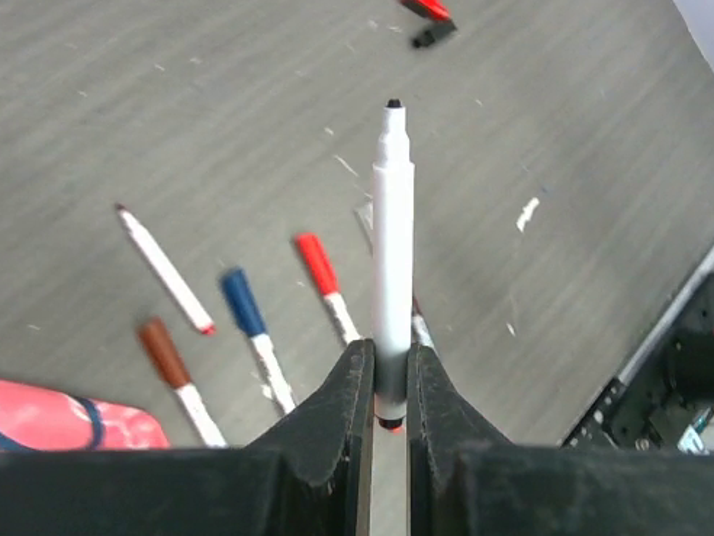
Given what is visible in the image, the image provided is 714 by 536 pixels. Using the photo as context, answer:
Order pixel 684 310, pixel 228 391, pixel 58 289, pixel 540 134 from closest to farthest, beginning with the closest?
1. pixel 58 289
2. pixel 228 391
3. pixel 540 134
4. pixel 684 310

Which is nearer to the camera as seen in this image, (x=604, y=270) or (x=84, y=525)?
(x=84, y=525)

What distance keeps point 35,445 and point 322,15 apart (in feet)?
1.008

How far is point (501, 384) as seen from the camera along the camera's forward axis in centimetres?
41.4

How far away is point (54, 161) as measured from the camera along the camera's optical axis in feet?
1.052

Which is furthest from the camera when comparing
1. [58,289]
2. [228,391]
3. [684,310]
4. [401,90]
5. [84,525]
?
[684,310]

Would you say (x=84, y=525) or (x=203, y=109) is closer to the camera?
(x=84, y=525)

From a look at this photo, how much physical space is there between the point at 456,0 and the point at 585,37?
0.422ft

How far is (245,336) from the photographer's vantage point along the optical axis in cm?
34.8

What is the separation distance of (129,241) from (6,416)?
107 millimetres

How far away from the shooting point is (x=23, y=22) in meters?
0.323

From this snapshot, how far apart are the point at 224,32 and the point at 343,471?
34.3 cm

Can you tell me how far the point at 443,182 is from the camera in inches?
16.19

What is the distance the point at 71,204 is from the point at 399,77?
0.228 m

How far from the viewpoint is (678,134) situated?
512mm

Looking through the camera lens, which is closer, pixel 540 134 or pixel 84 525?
pixel 84 525

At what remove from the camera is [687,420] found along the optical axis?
0.469 meters

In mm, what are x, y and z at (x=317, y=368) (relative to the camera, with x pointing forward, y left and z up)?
(362, 25, -64)

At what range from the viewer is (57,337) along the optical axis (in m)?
0.312

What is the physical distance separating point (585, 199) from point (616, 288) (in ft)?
0.260

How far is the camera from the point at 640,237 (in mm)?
481

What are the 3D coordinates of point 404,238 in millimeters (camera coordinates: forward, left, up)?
(128, -11, 6)

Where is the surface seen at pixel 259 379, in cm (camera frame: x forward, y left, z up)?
(34.8, 5.9, -6.8)
